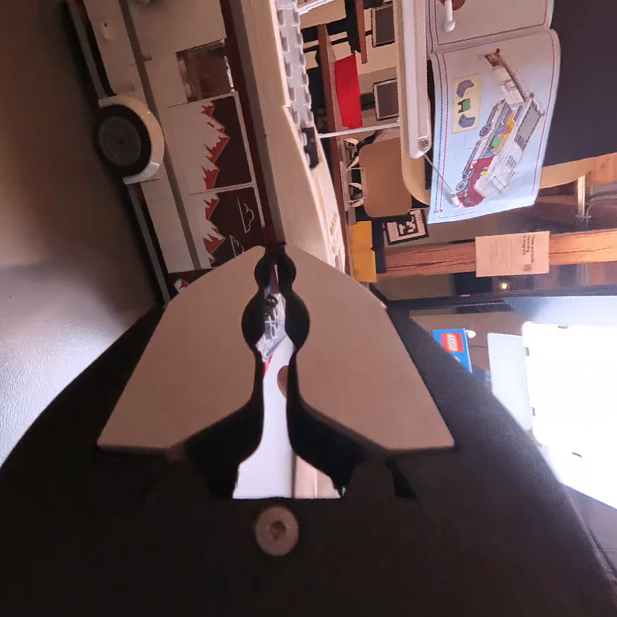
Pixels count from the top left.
Query: distance camera the surface at (260, 472)
Answer in centimeters.
Result: 29.9 cm
Query: distance camera the instruction booklet at (493, 24)
Answer in centimeters.
Result: 34.9 cm
Query: How far is the instruction booklet at (493, 24) away from the surface at (401, 377), in centimeters?
Result: 42.8 cm
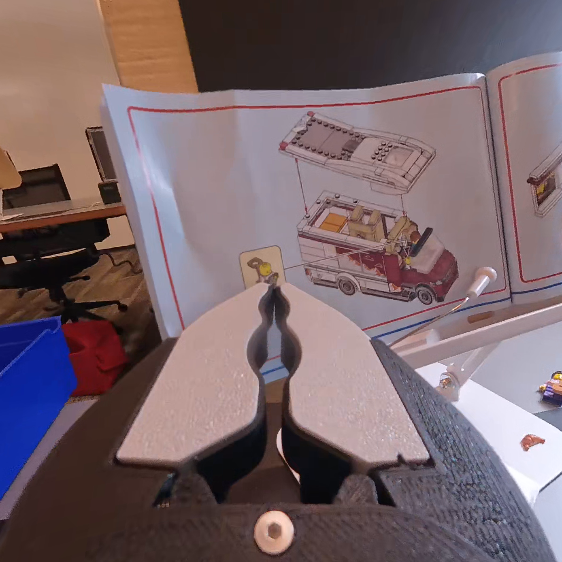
Query: distance camera the red bin at (94, 349)
Answer in centimeters.
Result: 156.0 cm
Query: distance camera the white stand at (535, 313)
Answer in centimeters.
Result: 18.7 cm
Query: How far is the open instruction booklet at (350, 173) away from the surface at (367, 292), in centimeters?
Result: 5.9 cm
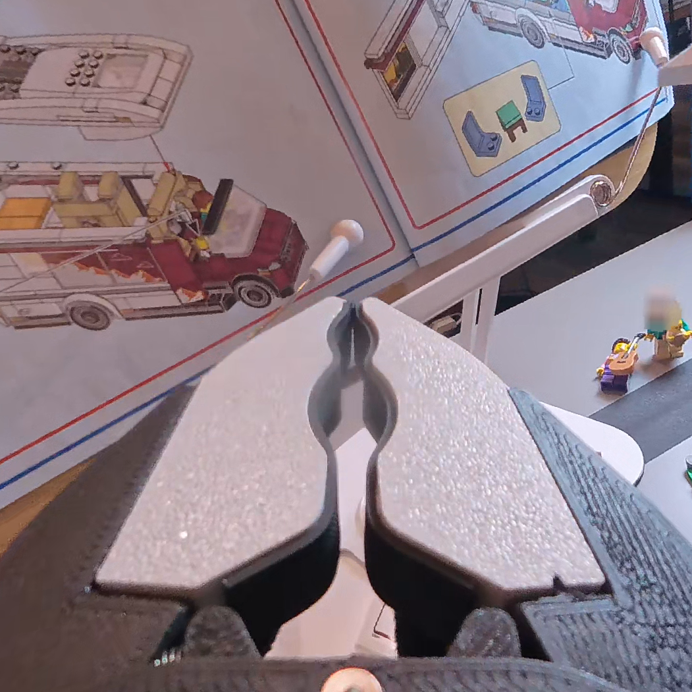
Query: distance camera the surface at (82, 597)
Answer in centimeters.
Result: 6.3 cm
Query: distance camera the surface at (558, 308)
Answer in centimeters.
Result: 44.1 cm
Query: How far is the surface at (558, 308) away from the surface at (426, 280), in centimeters?
Result: 29.4 cm
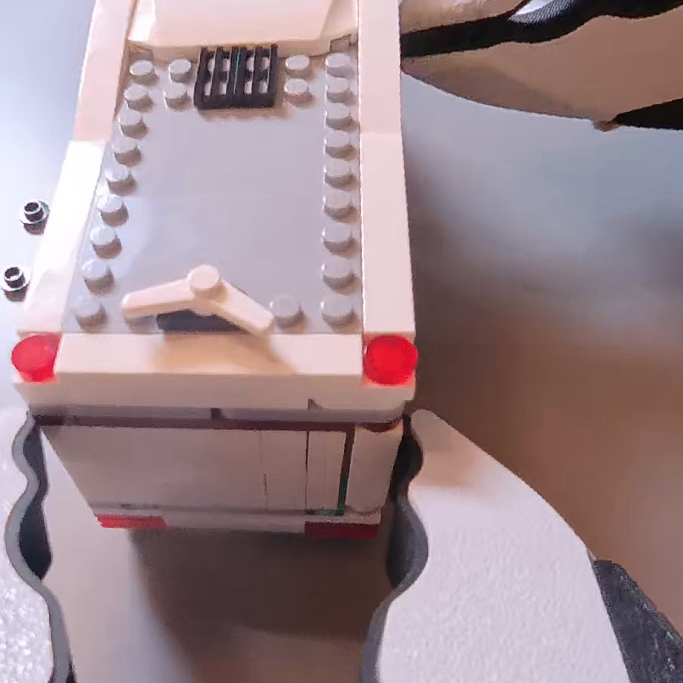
Query: distance camera the white brick-built camper van at (227, 192)
Answer in centimeters.
Result: 12.8 cm
Query: distance camera the surface at (481, 127)
Answer in centimeters.
Result: 27.1 cm
Query: How far is the grey table at (641, 439) away from the white brick-built camper van at (227, 192), in centimeters?
Result: 12.9 cm
